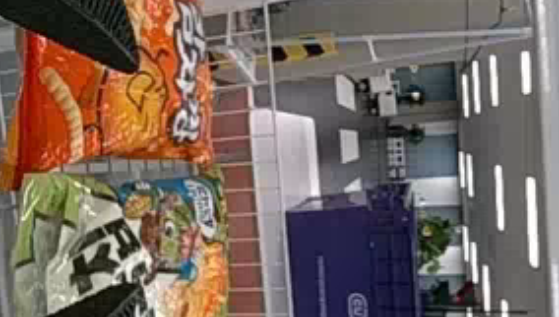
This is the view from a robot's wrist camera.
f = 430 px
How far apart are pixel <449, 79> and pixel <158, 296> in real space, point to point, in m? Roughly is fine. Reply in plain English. The Euclidean distance from pixel <449, 79> to pixel <158, 296> measures 8.63 m.
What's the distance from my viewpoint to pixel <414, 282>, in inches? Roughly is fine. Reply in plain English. The z-distance from the camera to pixel <414, 282> is 39 in.
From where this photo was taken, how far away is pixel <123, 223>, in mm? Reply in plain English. Pixel <123, 223> has a depth from the camera of 278 mm.
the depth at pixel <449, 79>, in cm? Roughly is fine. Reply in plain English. Measured from the camera, pixel <449, 79> is 808 cm away.
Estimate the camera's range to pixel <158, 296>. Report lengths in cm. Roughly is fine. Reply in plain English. In camera coordinates, pixel <158, 296> has a depth of 31 cm.
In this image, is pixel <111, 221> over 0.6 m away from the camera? No.
